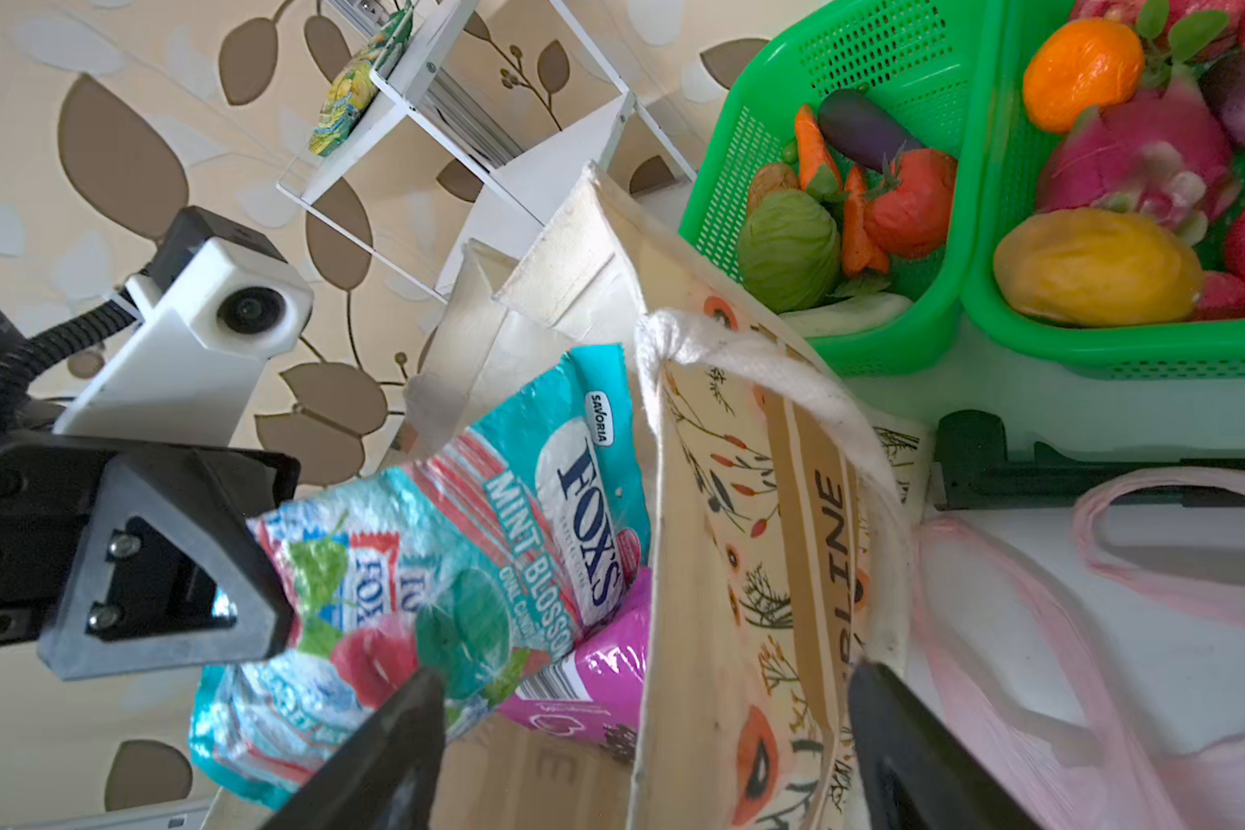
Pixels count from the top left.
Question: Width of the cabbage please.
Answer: 8.3 centimetres.

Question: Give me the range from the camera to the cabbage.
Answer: 42.5 centimetres.

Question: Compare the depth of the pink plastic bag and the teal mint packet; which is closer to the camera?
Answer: The teal mint packet.

